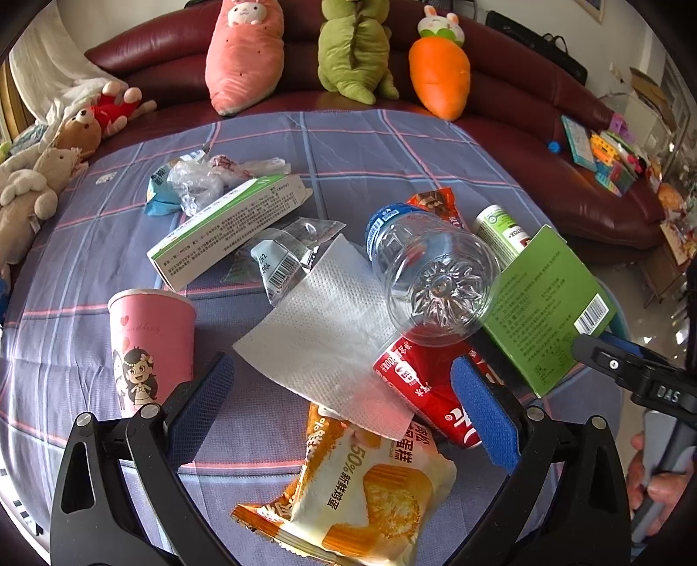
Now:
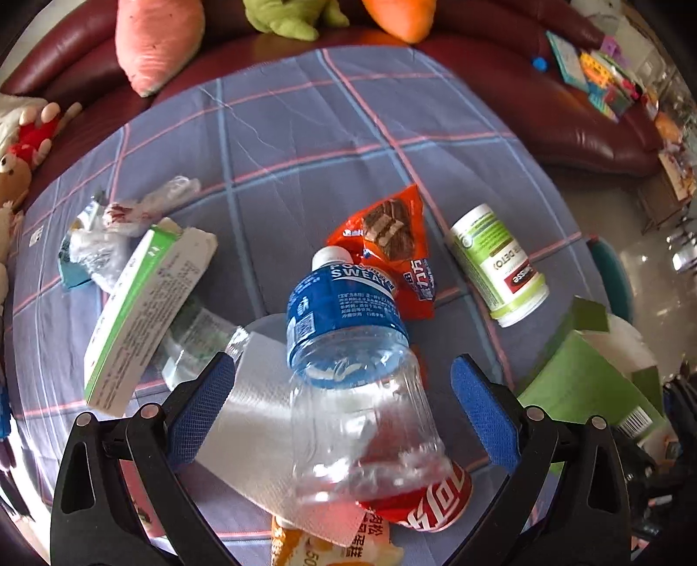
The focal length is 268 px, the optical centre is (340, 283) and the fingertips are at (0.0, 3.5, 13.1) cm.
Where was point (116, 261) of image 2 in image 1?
[213, 192]
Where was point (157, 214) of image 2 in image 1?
[254, 175]
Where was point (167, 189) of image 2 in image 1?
[264, 163]
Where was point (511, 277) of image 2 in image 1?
[522, 241]
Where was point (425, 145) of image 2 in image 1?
[455, 181]
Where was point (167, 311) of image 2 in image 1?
[265, 218]
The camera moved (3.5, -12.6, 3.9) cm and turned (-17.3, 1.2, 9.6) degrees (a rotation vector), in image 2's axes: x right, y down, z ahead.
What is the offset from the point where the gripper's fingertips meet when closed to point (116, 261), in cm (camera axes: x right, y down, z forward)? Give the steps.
In image 1: (213, 192)
Lens distortion: noticeable, but triangulation still works here
Corrected for the turn = (213, 192) rotated by (17.3, -1.2, -9.6) degrees = (162, 116)
Disparity in y = 116 - 261 = -145 px
Pixels from centre = 116 - 283 = -167 px
Depth = (focal length * move down - pixels from centre * move ahead) / disparity = (268 * (-12.6) - (-167) * 3.9) / (-145) = (-3376.8 - (-651.3)) / (-145) = -2725.5 / (-145) = 18.8 cm
Right of the camera ≈ -21.2 cm
Down from the camera ≈ -2.1 cm
From the fingertips = (right, down, depth) - fingertips = (-21.2, -2.1, 18.8) - (0.0, 3.5, 13.1) = (-21.2, -5.6, 5.7) cm
Would the fingertips close on that exact spot? no
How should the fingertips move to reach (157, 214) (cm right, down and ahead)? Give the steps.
In image 1: (254, 175)
Lens distortion: noticeable, but triangulation still works here
Corrected for the turn = (254, 175) rotated by (17.3, -1.2, -9.6) degrees = (203, 84)
Disparity in y = 84 - 214 = -130 px
Pixels from centre = 84 - 283 = -199 px
Depth = (focal length * move down - pixels from centre * move ahead) / disparity = (268 * (-12.6) - (-199) * 3.9) / (-130) = (-3376.8 - (-776.1)) / (-130) = -2600.7 / (-130) = 20.0 cm
Right of the camera ≈ -16.9 cm
Down from the camera ≈ -6.4 cm
From the fingertips = (right, down, depth) - fingertips = (-16.9, -6.4, 20.0) - (0.0, 3.5, 13.1) = (-16.9, -9.9, 6.9) cm
Would the fingertips close on that exact spot? no
